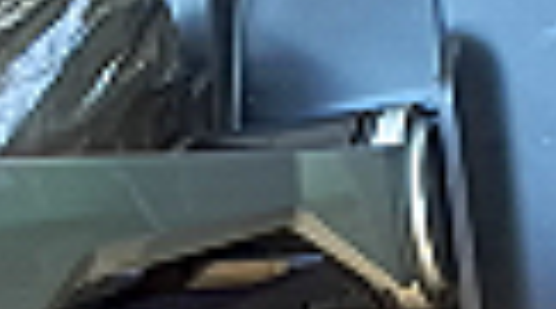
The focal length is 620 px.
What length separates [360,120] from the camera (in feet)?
1.171

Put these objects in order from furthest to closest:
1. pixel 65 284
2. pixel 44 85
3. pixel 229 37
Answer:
1. pixel 229 37
2. pixel 44 85
3. pixel 65 284

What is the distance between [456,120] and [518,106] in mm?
42

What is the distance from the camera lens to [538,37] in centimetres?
37.8

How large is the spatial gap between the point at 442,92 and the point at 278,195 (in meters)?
0.176

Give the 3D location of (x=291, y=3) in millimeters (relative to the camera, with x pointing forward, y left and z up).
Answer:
(525, -12, 128)

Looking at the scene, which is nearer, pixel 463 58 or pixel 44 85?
pixel 44 85

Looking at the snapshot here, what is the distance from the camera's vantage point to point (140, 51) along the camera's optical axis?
37.7 centimetres

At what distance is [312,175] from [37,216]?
14.0cm

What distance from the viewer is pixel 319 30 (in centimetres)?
50.7

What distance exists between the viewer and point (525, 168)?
0.372m

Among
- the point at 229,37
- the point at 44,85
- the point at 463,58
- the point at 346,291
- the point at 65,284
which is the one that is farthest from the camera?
the point at 229,37

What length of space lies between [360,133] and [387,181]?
42 mm

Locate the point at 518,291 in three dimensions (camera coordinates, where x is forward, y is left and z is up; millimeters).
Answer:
(366, -147, -85)

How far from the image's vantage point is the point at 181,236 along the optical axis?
7.80 inches

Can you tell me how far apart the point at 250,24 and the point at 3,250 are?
1.379ft

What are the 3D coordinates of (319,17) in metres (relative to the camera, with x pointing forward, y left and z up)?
(0.509, -0.034, 0.113)

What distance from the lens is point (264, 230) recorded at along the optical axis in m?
0.246

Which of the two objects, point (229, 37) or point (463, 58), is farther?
point (229, 37)

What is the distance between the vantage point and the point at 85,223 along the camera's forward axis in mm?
165

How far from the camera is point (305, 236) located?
0.940ft

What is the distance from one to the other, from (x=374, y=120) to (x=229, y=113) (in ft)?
0.667

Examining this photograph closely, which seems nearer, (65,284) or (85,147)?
(65,284)
